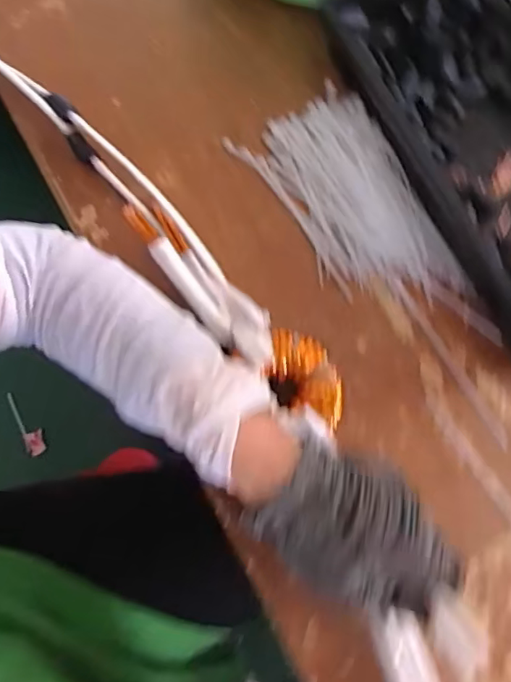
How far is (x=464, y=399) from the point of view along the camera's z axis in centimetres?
40.7

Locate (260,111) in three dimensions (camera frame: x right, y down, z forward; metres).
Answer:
(0.006, -0.209, 0.465)

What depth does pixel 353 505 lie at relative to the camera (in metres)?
0.296

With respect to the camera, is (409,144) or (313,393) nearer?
(313,393)

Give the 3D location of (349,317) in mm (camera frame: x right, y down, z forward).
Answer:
(78, -21, 427)

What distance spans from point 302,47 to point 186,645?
542 millimetres

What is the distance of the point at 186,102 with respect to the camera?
0.475 metres

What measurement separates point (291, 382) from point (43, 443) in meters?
0.897

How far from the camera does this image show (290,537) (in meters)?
0.291

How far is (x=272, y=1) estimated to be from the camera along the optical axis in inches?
19.55

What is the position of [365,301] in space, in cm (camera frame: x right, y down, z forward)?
(9.1, -3.4, 42.6)

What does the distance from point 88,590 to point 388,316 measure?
326 mm

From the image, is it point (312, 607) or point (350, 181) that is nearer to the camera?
point (312, 607)

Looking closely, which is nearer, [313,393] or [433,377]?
[313,393]

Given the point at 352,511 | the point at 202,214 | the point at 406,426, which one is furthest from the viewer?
the point at 202,214

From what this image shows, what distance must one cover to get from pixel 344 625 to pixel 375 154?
35.1 centimetres

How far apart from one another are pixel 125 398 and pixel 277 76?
1.051 feet

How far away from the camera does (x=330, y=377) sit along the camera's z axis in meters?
0.371

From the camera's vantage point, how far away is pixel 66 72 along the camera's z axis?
0.486m

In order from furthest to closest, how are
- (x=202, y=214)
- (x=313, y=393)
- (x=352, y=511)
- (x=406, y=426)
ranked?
(x=202, y=214) → (x=406, y=426) → (x=313, y=393) → (x=352, y=511)

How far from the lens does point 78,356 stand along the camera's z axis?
14.76 inches

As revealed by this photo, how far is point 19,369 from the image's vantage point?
1.195 meters

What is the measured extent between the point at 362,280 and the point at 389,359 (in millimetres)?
66
